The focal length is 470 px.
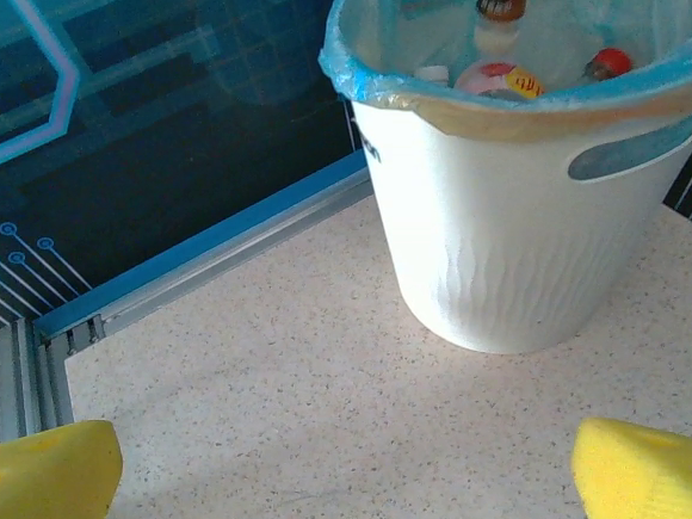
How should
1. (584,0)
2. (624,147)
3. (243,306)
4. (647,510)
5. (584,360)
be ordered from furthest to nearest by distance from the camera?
(243,306) → (584,360) → (584,0) → (624,147) → (647,510)

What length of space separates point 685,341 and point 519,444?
193 millimetres

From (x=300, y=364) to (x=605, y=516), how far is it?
43.2 cm

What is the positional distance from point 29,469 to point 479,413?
421 mm

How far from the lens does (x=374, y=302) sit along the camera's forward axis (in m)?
0.533

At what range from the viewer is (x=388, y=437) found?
43.5cm

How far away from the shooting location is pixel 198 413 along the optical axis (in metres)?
0.482

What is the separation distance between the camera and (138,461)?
460 mm

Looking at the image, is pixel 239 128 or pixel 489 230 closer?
pixel 489 230

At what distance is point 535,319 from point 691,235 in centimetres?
25.7

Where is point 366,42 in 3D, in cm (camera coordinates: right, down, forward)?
(1.6, -16.4, 35.5)

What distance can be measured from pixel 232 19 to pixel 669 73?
0.438 m

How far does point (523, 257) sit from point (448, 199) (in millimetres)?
74

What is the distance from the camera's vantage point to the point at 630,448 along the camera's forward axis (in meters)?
0.076

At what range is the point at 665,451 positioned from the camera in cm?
7.4

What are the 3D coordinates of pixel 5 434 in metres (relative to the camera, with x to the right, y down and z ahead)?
(-0.381, 0.196, 0.505)

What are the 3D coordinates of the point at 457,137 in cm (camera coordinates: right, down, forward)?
(6.0, -6.6, 25.5)

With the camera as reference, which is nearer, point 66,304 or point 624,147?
point 624,147

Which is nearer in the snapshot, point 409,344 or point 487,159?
point 487,159

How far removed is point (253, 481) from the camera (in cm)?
43.0

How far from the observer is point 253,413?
1.548 feet

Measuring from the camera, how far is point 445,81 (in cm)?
44.1

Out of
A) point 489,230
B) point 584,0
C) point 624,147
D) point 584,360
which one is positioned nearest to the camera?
point 624,147
